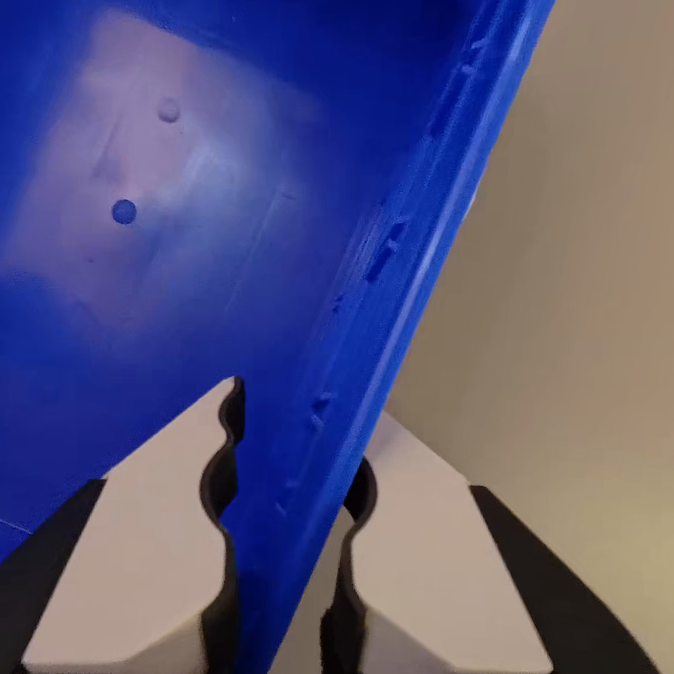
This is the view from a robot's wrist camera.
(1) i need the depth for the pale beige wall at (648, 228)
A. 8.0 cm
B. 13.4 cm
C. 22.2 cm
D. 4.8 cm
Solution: C. 22.2 cm
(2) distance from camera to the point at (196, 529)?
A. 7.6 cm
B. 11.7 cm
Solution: A. 7.6 cm
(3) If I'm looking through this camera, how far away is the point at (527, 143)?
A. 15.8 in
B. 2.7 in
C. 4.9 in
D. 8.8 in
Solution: D. 8.8 in
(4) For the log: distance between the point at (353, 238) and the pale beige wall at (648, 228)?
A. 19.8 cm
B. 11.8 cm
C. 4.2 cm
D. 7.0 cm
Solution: B. 11.8 cm
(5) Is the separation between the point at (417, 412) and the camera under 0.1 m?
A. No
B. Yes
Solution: A. No
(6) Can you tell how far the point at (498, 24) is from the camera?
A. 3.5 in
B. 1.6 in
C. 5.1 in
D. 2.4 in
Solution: C. 5.1 in
